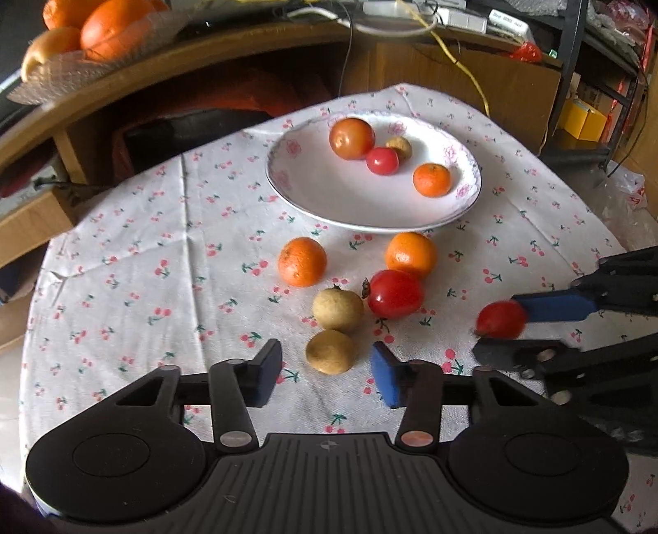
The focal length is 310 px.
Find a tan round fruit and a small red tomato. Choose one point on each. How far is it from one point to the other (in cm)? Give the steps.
Tan round fruit: pixel (330, 349), depth: about 15.7 cm
Small red tomato: pixel (396, 295), depth: about 17.3 cm
Gap in the image plane: about 4.7 cm
Depth gap = 17.3 - 15.7 = 1.6 cm
Total distance = sqrt(gap in the image plane^2 + depth gap^2) = sqrt(4.7^2 + 1.6^2) = 5.0 cm
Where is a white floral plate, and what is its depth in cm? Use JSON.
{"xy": [327, 188], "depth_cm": 25.6}
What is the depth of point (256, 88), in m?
0.345
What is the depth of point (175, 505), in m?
0.039
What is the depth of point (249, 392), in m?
0.098
